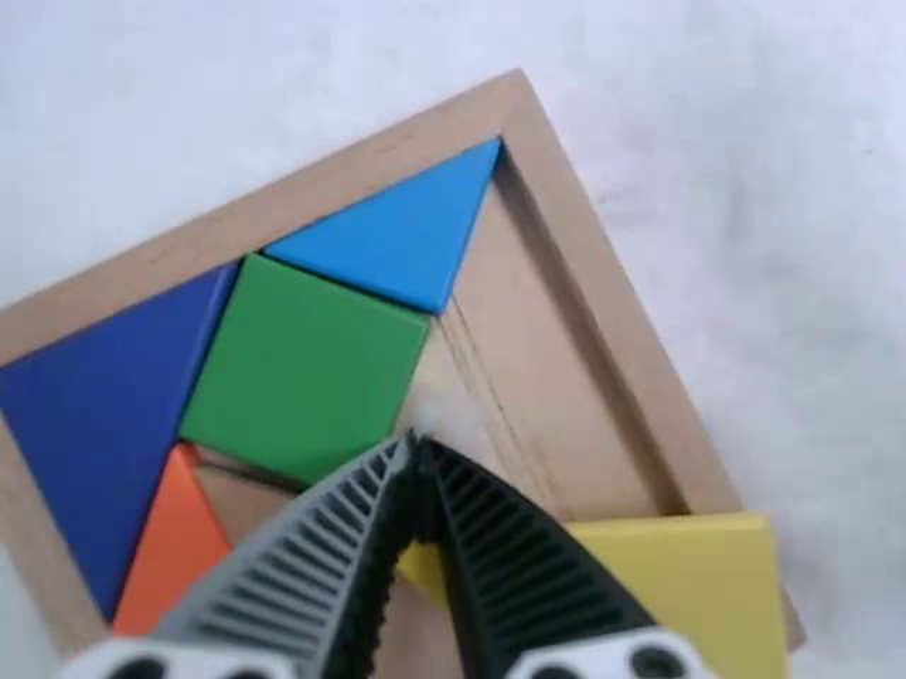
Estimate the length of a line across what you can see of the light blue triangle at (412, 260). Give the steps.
Physical size ≈ 2.4 cm
Endpoints: (380, 193), (437, 313)
Size in the image = √((437 − 380)² + (313 − 193)²) = 133 px
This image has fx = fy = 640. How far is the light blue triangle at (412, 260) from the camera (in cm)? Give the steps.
Depth = focal length × physical size / size in the image = 640 × 2.4 / 133 = 11.5 cm
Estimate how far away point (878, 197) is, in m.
0.125
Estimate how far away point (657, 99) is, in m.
0.124
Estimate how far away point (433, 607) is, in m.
0.120
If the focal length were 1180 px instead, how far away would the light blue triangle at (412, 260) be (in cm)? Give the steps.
Depth = focal length × physical size / size in the image = 1180 × 2.4 / 133 = 21.3 cm
